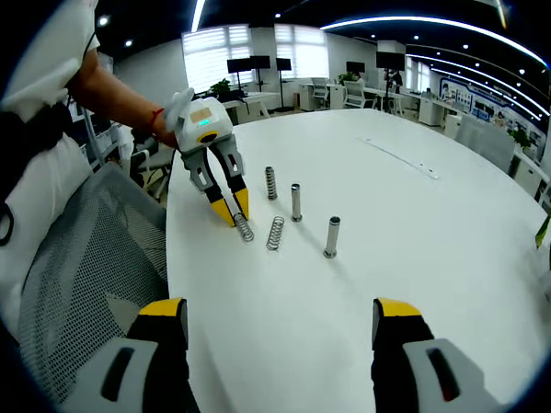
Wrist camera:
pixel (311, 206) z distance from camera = 32.2 centimeters
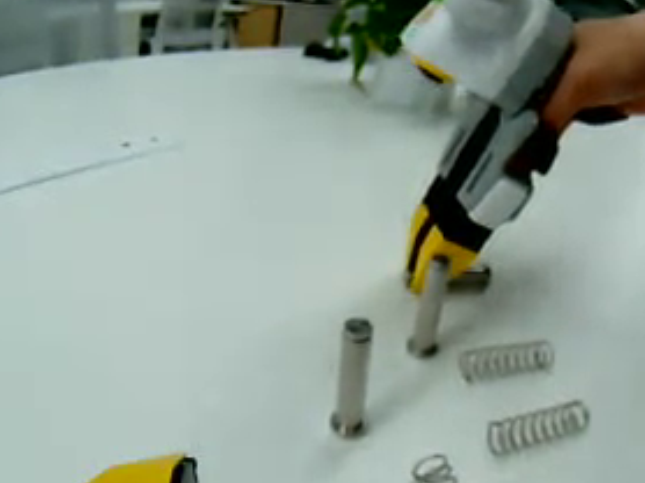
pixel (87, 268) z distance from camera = 31.0 centimeters
